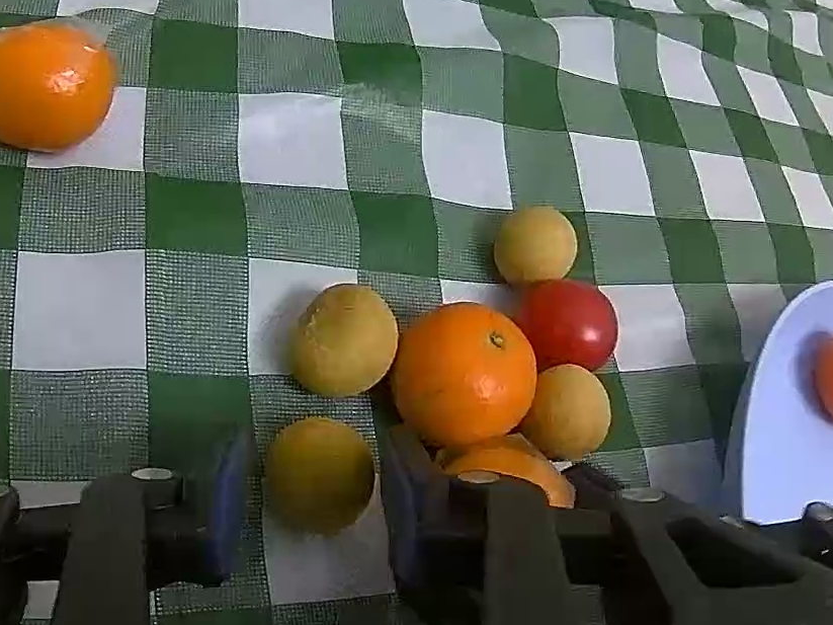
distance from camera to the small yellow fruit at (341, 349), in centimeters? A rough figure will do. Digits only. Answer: 18
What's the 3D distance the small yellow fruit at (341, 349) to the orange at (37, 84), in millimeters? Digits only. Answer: 100
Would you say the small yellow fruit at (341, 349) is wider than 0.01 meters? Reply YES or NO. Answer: YES
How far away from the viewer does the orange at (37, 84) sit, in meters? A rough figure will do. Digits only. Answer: 0.18
